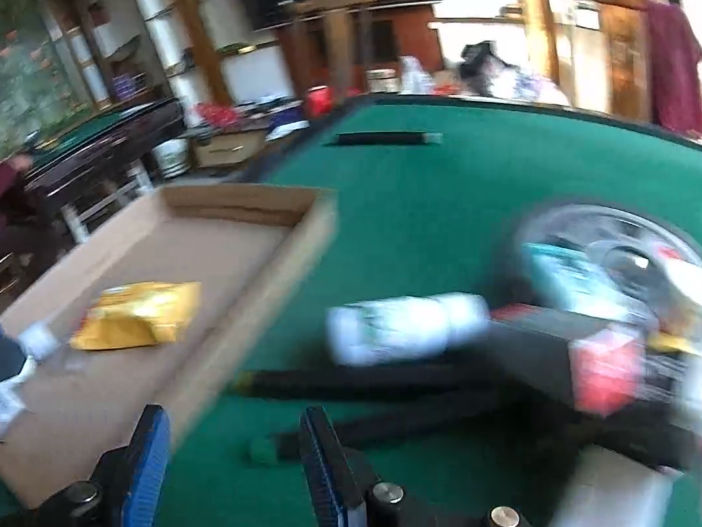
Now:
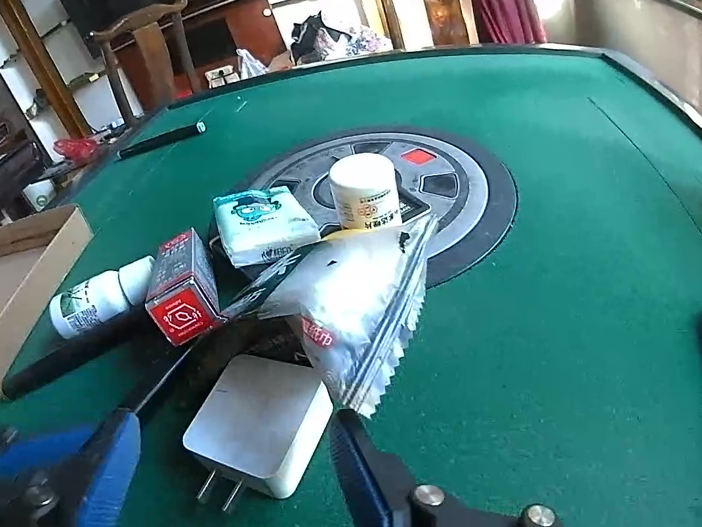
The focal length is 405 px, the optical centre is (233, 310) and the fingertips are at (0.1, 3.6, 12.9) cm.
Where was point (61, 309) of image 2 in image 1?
[358, 332]
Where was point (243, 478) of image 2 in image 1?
out of view
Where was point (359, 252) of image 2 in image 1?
out of view
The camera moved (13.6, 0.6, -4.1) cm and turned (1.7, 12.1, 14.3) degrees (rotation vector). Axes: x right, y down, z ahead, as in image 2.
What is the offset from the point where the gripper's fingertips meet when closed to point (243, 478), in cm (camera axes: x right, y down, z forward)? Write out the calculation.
In image 1: out of view, so can't triangulate
Estimated depth ≈ 14.5 cm
Right of the camera ≈ 0.4 cm
Down from the camera ≈ 6.4 cm
From the fingertips = (right, down, depth) − fingertips = (0.4, 6.4, 14.5) − (0.1, 3.6, 12.9) = (0.3, 2.8, 1.6) cm
Is that point where the fingertips would close? no
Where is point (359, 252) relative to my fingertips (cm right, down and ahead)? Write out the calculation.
In image 1: out of view, so can't triangulate
Estimated depth ≈ 14.4 cm
Right of the camera ≈ 4.7 cm
Down from the camera ≈ -2.2 cm
From the fingertips = (right, down, depth) − fingertips = (4.7, -2.2, 14.4) − (0.1, 3.6, 12.9) = (4.6, -5.8, 1.5) cm
Is that point where the fingertips would close? no
